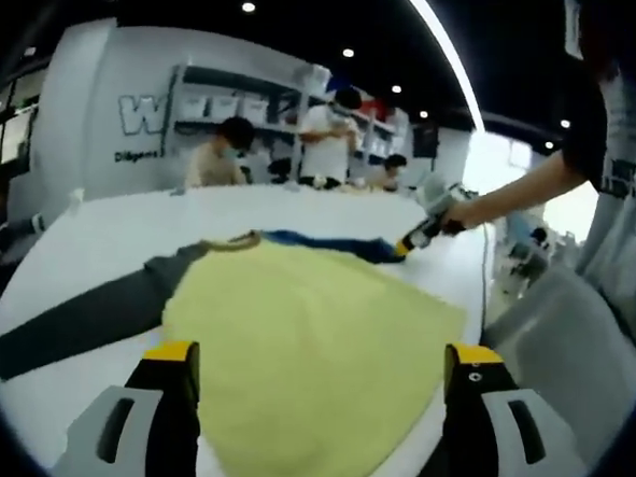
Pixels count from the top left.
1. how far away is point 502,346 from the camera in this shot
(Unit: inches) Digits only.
8.8
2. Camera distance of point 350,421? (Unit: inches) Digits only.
5.6
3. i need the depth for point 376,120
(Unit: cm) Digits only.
370.5
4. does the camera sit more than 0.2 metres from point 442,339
Yes
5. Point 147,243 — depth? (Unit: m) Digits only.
0.373
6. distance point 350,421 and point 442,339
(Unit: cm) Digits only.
17.7
